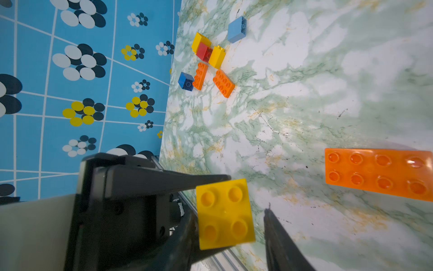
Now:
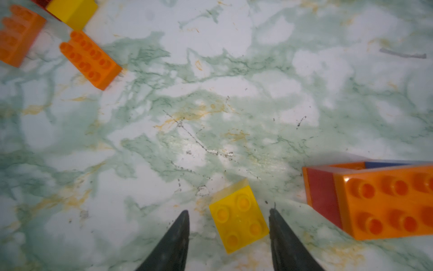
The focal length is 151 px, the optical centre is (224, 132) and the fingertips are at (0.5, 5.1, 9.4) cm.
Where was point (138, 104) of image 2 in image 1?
[241, 104]
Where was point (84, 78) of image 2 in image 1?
[221, 93]
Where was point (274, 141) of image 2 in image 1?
[317, 127]
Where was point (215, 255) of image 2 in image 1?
[274, 189]
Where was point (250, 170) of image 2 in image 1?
[298, 145]
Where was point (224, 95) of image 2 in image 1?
[285, 96]
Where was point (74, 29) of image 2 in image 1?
[217, 69]
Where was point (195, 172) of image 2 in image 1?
[266, 142]
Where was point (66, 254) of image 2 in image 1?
[216, 169]
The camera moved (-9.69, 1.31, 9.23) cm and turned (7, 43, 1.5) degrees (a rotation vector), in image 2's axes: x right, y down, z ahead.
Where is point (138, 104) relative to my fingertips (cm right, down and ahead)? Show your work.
Match in image 1: (241, 104)
Lens distortion: small
Without the rotation = (241, 104) rotated by (-7, -43, -1.5) degrees = (112, 121)
Parallax in x = 112 − 138 = -26 px
Pixels from centre = 112 − 224 = -112 px
Depth = (focal length × move right − pixels from centre × move ahead) / parallax = (151 × (-9.69) − (-112) × 9.23) / (-26) = (-1463.19 − (-1033.76)) / (-26) = -429.43 / (-26) = 16.5 cm
Right of the camera ≈ -9.5 cm
Down from the camera ≈ -2.9 cm
From the fingertips = (right, down, depth) − fingertips = (-9.5, -2.9, 16.5) − (0.5, 5.1, 9.4) = (-10.0, -8.0, 7.1) cm
Would closing now pinch that exact spot? no
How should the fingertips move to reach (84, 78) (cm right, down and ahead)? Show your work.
Match in image 1: (221, 93)
Lens distortion: small
Without the rotation = (221, 93) rotated by (-7, -43, -1.5) degrees = (78, 104)
Parallax in y = 104 − 78 = 26 px
Pixels from centre = 104 − 132 = -28 px
Depth = (focal length × move down − pixels from centre × move ahead) / parallax = (151 × 1.31 − (-28) × 9.23) / 26 = (197.81 − (-258.44)) / 26 = 456.25 / 26 = 17.5 cm
Right of the camera ≈ -16.3 cm
Down from the camera ≈ -5.8 cm
From the fingertips = (right, down, depth) − fingertips = (-16.3, -5.8, 17.5) − (0.5, 5.1, 9.4) = (-16.8, -10.9, 8.1) cm
Would closing now pinch that exact spot? no
